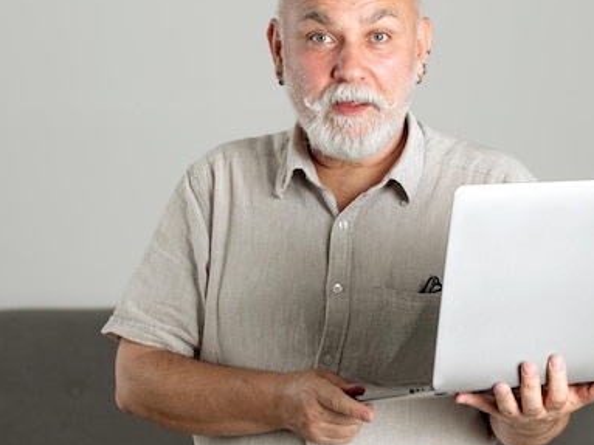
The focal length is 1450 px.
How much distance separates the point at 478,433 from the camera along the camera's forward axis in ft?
5.62

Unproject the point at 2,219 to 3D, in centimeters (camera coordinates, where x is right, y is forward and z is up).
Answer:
(-82, 406, 1)

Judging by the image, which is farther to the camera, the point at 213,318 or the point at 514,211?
the point at 213,318

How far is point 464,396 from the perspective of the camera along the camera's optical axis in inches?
59.8

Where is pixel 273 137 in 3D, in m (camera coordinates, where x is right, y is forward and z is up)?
(-0.03, 1.87, 0.11)

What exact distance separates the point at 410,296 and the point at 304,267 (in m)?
0.13

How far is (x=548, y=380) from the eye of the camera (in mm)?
1517

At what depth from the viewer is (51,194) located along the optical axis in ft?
13.4

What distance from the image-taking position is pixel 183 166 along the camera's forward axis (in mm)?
4077

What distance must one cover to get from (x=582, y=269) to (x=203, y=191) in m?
0.52

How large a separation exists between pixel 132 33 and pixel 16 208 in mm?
584

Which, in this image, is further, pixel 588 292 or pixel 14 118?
pixel 14 118

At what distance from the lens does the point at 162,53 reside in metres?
4.05

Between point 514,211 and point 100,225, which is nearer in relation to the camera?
point 514,211

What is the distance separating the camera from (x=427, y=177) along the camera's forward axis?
1.76m

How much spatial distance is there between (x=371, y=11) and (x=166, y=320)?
443 mm

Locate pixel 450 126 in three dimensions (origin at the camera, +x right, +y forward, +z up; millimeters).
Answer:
(428, 4028, 268)

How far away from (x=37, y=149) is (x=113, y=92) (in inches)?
10.4

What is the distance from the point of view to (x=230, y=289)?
1763 millimetres

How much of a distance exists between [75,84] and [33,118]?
15 cm

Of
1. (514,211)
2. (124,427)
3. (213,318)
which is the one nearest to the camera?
(514,211)

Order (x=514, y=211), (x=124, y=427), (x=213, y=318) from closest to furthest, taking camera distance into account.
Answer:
(x=514, y=211) < (x=213, y=318) < (x=124, y=427)

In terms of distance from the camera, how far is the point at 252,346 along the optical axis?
1.75 m
